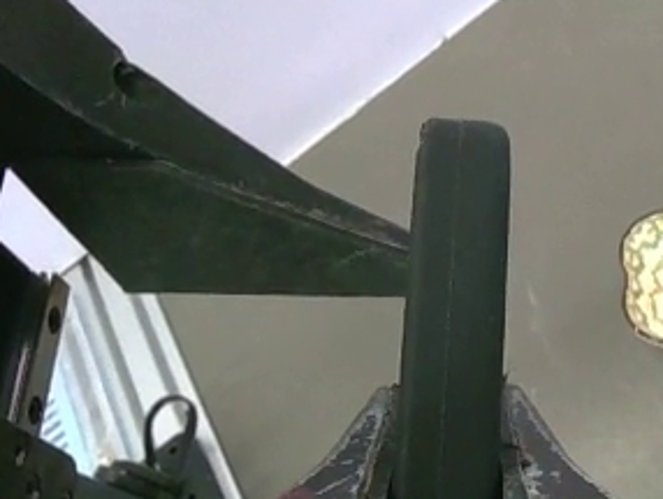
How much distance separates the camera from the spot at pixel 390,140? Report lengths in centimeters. Approximately 67.0 cm.
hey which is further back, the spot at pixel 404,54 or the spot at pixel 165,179 I think the spot at pixel 404,54.
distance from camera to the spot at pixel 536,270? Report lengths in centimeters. I'd say 55.3 cm.
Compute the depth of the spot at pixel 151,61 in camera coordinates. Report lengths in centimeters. That's 67.0 cm.
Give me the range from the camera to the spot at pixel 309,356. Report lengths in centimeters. Estimated at 60.9 cm.
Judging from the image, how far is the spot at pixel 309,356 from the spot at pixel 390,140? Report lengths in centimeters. Estimated: 17.2 cm.
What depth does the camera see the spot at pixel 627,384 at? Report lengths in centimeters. 48.6 cm from the camera.
